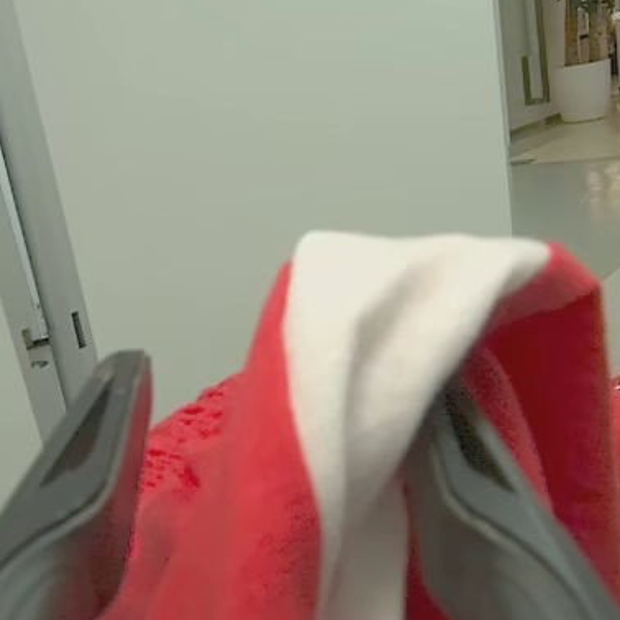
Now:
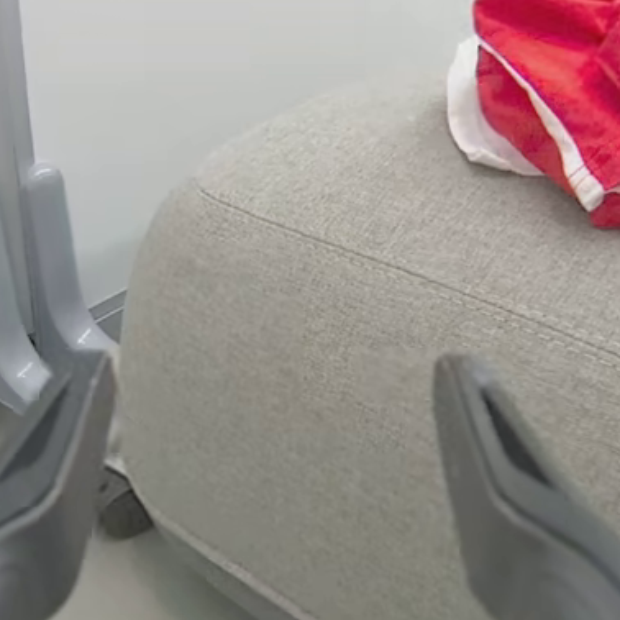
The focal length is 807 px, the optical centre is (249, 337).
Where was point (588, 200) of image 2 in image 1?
hidden
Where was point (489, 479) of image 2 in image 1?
on the gripper
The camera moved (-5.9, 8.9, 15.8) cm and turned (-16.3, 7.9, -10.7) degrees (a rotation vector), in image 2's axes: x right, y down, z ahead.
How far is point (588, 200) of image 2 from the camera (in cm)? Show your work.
Same point in image 1: hidden, so can't triangulate
Depth by eye ≈ 33.6 cm
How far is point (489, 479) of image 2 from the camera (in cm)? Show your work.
Same point in image 1: it moves with the camera, so can't triangulate
Depth by eye ≈ 8.5 cm
